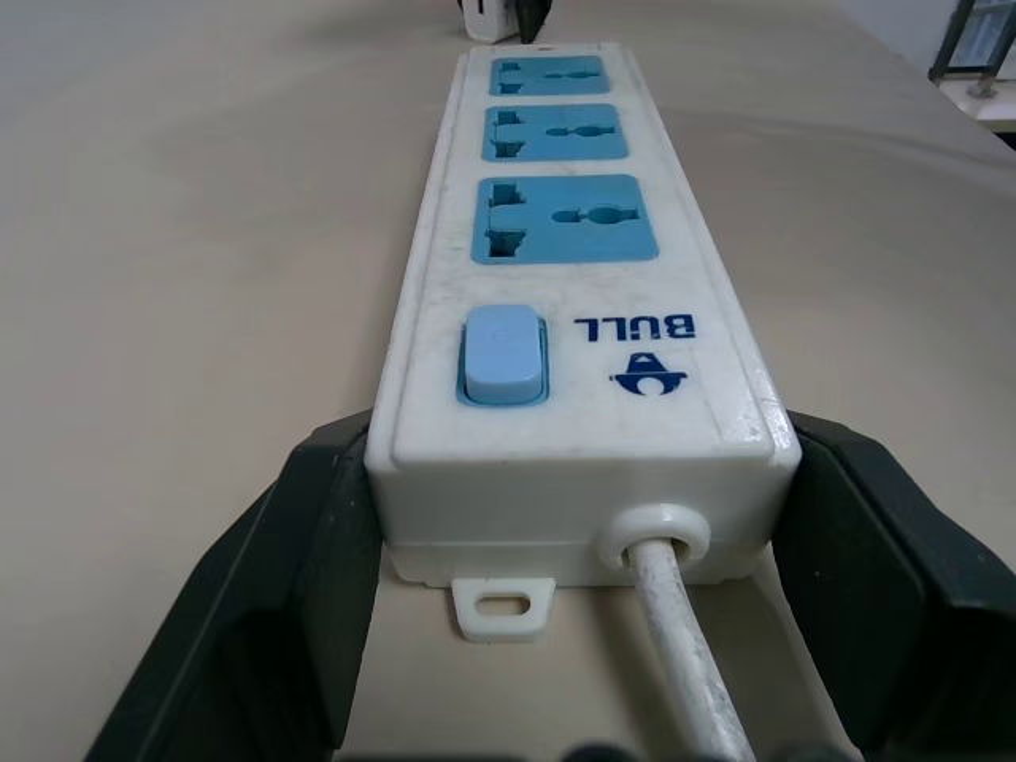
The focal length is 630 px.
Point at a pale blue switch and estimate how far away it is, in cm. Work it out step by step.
Pixel: (504, 353)
Edge pixels: (459, 356), (546, 356)
Span in the image = 546 - 459 = 87 px
True span ≈ 1.2 cm
Depth = focal length × true span / span in the image = 630 × 1.2 / 87 = 8.7 cm
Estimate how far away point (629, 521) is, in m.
0.085
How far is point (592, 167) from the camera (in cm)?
13.6
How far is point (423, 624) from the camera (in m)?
0.098
